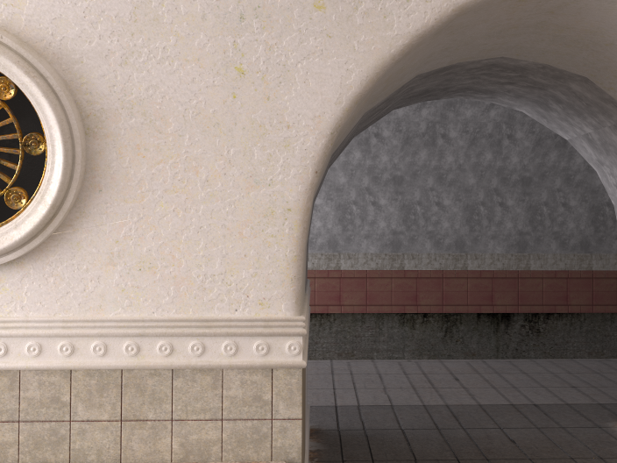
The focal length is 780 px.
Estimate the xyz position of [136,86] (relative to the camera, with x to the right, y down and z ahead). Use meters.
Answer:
(-0.82, -0.69, 3.73)

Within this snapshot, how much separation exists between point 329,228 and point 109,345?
27.0ft

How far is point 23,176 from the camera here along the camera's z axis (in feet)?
14.1

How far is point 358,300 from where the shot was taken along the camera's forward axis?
12155mm

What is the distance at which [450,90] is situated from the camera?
21.4ft

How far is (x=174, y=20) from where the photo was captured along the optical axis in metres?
3.58

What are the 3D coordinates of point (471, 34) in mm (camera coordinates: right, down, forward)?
(923, -1119, 4334)

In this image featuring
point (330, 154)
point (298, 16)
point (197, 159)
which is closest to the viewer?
point (298, 16)

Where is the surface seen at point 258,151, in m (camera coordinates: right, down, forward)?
(-0.24, -0.40, 3.84)

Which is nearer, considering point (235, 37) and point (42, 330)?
point (235, 37)

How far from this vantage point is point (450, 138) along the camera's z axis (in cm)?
1149

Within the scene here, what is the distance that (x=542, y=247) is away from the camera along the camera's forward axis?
12098mm

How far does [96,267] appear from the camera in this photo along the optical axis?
397cm

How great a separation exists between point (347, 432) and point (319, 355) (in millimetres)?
5910

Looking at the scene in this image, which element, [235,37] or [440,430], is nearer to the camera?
[235,37]

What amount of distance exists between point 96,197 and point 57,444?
48.9 inches

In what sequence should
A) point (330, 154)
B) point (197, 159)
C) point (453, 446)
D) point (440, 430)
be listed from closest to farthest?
1. point (197, 159)
2. point (330, 154)
3. point (453, 446)
4. point (440, 430)

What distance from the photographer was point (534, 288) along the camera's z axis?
39.8 ft

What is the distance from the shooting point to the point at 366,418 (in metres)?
6.82

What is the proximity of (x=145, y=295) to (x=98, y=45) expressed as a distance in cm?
124

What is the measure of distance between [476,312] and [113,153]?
30.1 feet

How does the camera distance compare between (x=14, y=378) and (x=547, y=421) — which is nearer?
(x=14, y=378)

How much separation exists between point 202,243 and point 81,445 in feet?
3.84
